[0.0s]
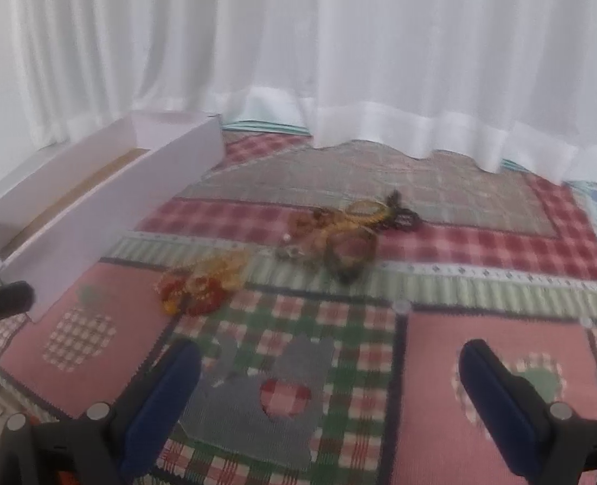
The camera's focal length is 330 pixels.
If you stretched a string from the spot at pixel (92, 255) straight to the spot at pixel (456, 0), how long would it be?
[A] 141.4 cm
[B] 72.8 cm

[B]

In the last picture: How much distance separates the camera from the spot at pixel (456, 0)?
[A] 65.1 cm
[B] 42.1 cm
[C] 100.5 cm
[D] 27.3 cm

[B]

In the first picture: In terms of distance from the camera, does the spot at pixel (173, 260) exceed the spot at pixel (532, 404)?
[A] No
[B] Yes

[B]

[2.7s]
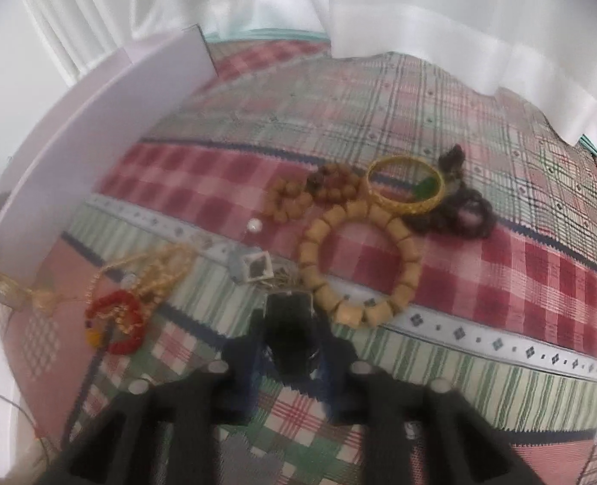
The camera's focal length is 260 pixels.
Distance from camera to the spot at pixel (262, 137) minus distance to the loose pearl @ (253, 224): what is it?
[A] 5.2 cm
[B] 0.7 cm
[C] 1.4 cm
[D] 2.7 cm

[A]

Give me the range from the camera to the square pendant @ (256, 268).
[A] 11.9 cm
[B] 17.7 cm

[B]

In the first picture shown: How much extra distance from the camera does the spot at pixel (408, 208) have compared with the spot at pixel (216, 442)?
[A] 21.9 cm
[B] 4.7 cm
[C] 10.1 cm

[A]

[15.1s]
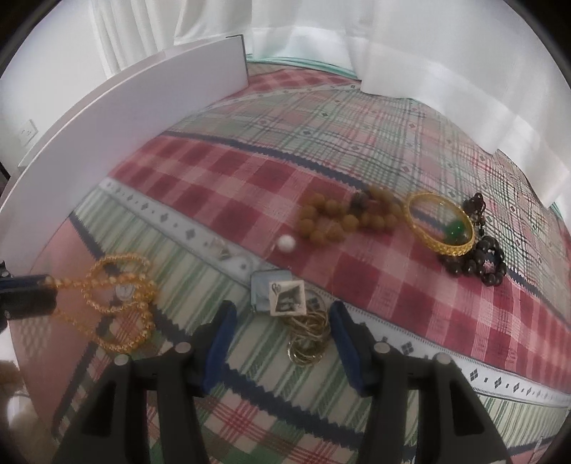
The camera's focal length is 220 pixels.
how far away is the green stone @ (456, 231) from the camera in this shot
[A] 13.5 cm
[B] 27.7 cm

[A]

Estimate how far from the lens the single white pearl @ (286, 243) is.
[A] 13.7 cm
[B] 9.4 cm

[A]

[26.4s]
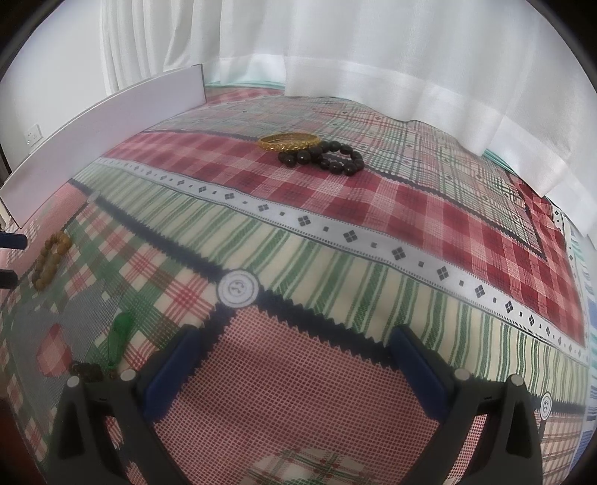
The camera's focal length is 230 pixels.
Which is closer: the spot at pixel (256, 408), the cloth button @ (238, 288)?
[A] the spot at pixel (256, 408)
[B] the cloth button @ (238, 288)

[A]

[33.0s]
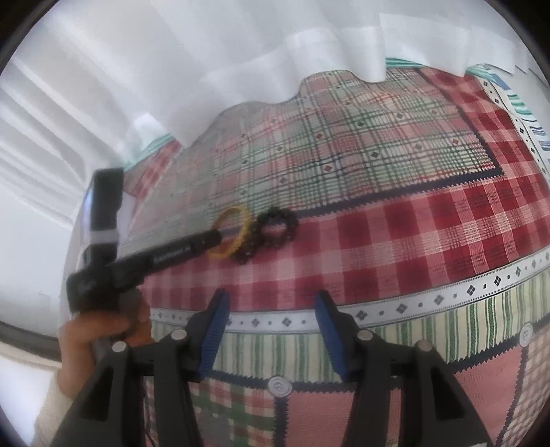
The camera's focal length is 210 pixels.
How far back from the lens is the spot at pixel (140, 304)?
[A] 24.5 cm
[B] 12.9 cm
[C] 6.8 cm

[B]

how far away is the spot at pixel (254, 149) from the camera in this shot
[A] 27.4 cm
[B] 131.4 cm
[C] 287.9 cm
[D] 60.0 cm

[A]

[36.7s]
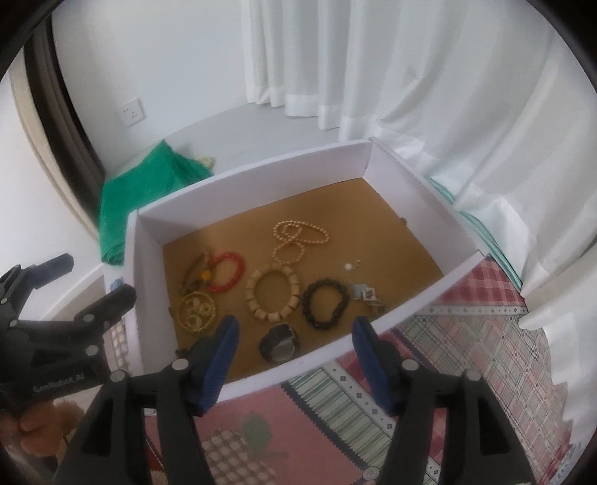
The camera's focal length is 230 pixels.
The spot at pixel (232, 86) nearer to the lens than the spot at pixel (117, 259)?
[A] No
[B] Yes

[A]

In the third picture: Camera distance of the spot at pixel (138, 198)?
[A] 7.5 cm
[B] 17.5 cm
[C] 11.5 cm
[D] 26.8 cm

[B]

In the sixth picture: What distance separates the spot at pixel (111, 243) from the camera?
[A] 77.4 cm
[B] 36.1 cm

[B]

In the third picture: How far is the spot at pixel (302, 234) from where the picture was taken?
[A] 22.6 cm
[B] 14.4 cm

[B]

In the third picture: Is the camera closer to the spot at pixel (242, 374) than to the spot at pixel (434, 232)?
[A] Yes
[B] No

[A]

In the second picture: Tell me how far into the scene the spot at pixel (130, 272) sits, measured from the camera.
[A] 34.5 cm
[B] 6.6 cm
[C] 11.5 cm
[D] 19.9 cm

[D]

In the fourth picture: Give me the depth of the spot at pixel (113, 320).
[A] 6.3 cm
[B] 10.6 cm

[B]

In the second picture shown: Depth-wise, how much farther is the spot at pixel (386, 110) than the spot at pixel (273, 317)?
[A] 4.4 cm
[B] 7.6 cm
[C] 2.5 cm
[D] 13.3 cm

[D]

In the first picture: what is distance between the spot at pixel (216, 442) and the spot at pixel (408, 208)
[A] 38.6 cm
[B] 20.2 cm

[A]

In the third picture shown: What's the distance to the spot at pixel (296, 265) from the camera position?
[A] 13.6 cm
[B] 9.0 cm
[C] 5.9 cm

[A]

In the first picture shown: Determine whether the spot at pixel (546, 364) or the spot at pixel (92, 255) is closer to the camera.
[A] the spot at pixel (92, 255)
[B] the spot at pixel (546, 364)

[B]

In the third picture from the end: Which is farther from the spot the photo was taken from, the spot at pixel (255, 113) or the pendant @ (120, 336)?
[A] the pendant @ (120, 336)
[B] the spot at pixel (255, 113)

[B]

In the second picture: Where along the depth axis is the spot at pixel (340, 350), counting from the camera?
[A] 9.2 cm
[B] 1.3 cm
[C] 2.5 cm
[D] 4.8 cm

[A]

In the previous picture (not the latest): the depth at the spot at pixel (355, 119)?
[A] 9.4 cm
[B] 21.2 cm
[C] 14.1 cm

[B]

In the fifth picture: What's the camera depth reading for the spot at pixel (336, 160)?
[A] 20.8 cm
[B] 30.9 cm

[A]

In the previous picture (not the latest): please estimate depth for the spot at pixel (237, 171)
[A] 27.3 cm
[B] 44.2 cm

[A]

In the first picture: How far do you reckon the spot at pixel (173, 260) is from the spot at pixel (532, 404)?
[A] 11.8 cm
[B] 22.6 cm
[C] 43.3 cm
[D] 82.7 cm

[C]

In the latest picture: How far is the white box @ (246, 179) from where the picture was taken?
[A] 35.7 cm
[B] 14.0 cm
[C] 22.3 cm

[A]

